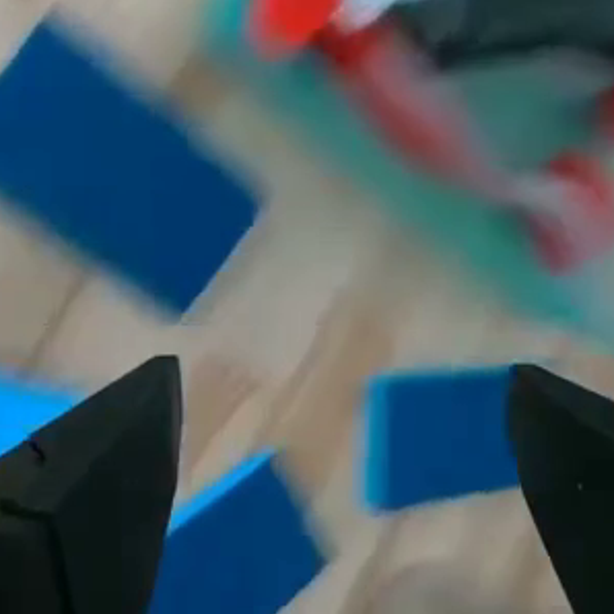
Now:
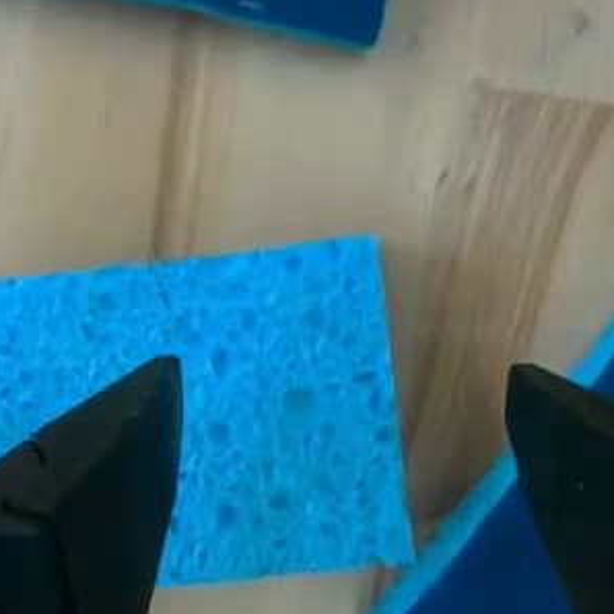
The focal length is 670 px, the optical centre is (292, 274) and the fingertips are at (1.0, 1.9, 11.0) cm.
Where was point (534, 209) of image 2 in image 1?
[216, 412]
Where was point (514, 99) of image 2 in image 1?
[228, 360]
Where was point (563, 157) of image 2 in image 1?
[237, 393]
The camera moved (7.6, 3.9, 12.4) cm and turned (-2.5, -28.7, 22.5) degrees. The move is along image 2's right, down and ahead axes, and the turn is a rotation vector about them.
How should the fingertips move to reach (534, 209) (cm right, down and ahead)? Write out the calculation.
Match in image 1: (216, 412)
Lens distortion: small
With the camera's turn undone = (216, 412) rotated by (2.5, 28.7, -22.5) degrees = (616, 343)
Shift in y = 343 - 209 = 134 px
Pixels from centre = 343 - 274 = 69 px
Depth = (focal length * move down - pixels from centre * move ahead) / shift = (670 * 3.9 - 69 * 12.4) / 134 = (2613 - 855.6) / 134 = 1757.4 / 134 = 13.1 cm
Right of the camera = (x - centre x) * depth / focal length = (534 - 292) * 13.1 / 670 = 4.7 cm
Down from the camera = (y - centre y) * depth / focal length = (209 - 274) * 13.1 / 670 = -1.3 cm
From the fingertips = (right, down, depth) - fingertips = (4.7, -1.3, 13.1) - (1.0, 1.9, 11.0) = (3.7, -3.2, 2.1) cm
Is that point where the fingertips would close? no
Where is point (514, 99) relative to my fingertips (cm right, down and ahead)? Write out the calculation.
Match in image 1: (228, 360)
Lens distortion: small
With the camera's turn undone = (228, 360) rotated by (2.5, 28.7, -22.5) degrees = (607, 286)
Shift in y = 286 - 99 = 187 px
Pixels from centre = 286 - 274 = 12 px
Depth = (focal length * move down - pixels from centre * move ahead) / shift = (670 * 3.9 - 12 * 12.4) / 187 = (2613 - 148.8) / 187 = 2464.2 / 187 = 13.2 cm
Right of the camera = (x - centre x) * depth / focal length = (514 - 292) * 13.2 / 670 = 4.4 cm
Down from the camera = (y - centre y) * depth / focal length = (99 - 274) * 13.2 / 670 = -3.4 cm
From the fingertips = (right, down, depth) - fingertips = (4.4, -3.4, 13.2) - (1.0, 1.9, 11.0) = (3.4, -5.3, 2.2) cm
Is that point where the fingertips would close? no
